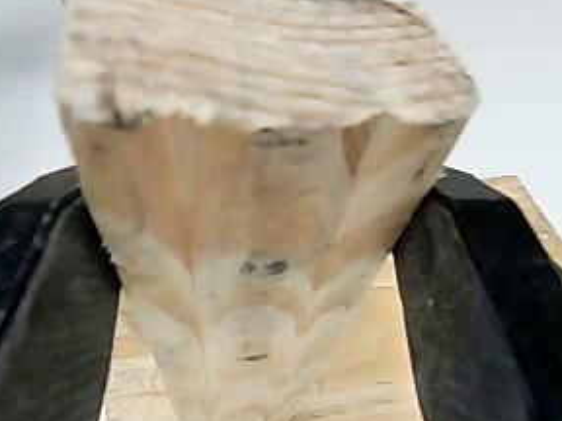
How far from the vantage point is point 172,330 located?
0.317ft

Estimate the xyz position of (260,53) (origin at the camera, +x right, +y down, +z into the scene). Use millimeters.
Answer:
(-2, -18, 66)

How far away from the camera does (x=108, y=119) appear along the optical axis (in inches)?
2.33

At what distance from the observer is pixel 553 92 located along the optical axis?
0.448m

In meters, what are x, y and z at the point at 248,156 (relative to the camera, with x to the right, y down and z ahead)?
(-0.003, -0.006, 0.063)

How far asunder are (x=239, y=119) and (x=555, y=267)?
38mm

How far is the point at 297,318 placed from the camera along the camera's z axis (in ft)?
0.314

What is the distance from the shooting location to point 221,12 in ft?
0.228

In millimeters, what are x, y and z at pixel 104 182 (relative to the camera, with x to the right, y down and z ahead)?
(-20, -3, 67)

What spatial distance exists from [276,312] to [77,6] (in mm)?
52

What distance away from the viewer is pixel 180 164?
2.52 inches

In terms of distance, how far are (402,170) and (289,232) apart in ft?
0.052

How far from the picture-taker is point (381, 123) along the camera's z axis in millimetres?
64

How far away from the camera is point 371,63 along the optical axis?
68mm

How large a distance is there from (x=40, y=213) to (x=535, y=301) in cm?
5.6

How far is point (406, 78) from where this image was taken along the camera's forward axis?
0.068m
